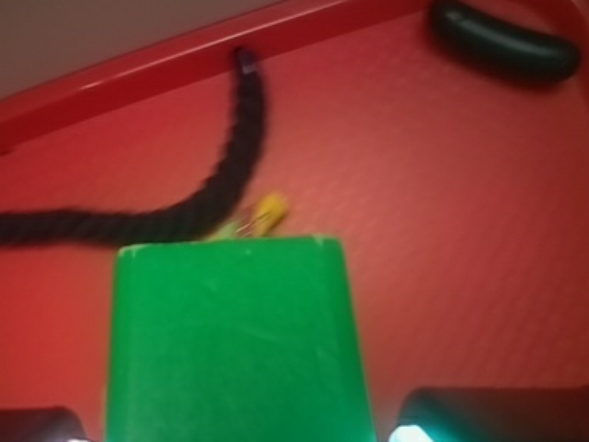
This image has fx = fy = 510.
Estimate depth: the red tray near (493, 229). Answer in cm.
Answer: Approximately 24.5 cm.
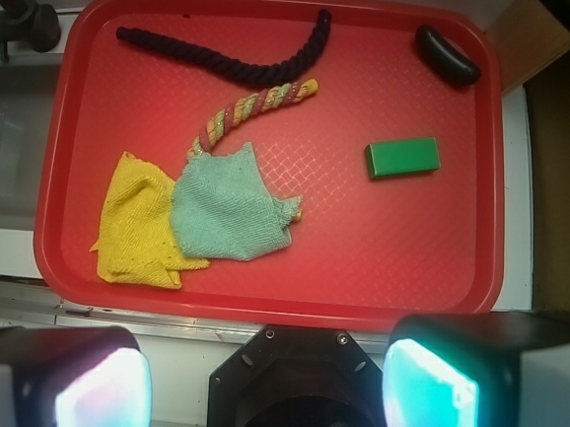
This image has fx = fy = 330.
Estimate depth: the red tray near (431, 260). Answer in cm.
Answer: Approximately 29.7 cm.
